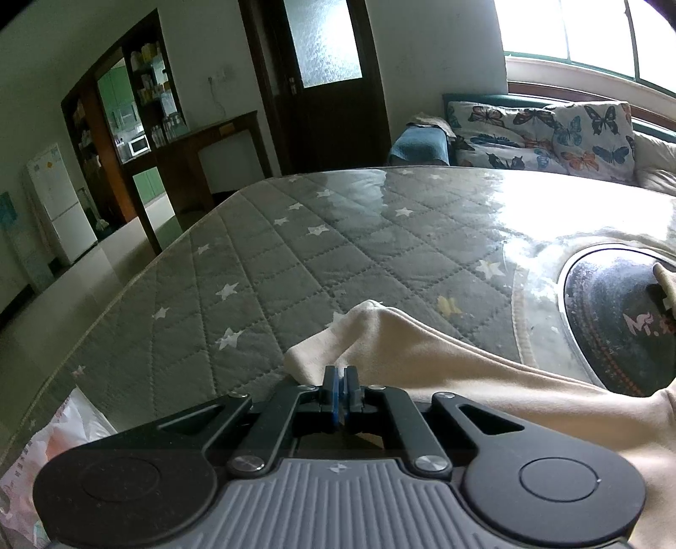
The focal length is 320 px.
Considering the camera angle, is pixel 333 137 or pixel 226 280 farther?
pixel 333 137

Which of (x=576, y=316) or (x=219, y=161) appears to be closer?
(x=576, y=316)

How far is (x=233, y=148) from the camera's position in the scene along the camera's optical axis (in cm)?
217.8

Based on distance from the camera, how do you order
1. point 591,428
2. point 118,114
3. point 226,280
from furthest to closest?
point 118,114, point 226,280, point 591,428

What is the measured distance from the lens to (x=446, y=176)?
1.406ft

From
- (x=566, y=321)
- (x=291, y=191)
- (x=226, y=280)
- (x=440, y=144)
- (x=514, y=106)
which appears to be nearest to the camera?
(x=566, y=321)

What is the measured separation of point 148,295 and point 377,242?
265mm

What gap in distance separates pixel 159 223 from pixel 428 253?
10.921ft

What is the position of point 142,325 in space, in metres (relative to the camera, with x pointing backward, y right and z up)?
(-0.269, -0.199, -0.029)

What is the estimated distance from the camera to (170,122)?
1863 mm

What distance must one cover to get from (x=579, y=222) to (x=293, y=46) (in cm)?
242.3

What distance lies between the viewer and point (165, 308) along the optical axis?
0.936ft

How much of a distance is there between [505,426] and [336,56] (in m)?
2.540

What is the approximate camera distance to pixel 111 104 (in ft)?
8.669

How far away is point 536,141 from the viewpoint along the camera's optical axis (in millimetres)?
1243

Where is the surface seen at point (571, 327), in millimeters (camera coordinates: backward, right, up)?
(-177, 166, -22)

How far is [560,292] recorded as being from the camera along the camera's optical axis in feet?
0.674

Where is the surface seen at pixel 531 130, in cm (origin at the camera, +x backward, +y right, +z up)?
(-123.4, 100.5, 87.3)

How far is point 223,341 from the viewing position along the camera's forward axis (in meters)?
0.231

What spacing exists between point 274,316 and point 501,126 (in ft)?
5.425

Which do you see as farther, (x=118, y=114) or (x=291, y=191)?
(x=118, y=114)

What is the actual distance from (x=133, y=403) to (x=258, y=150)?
232.4cm

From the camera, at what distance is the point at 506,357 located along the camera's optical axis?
0.562 ft
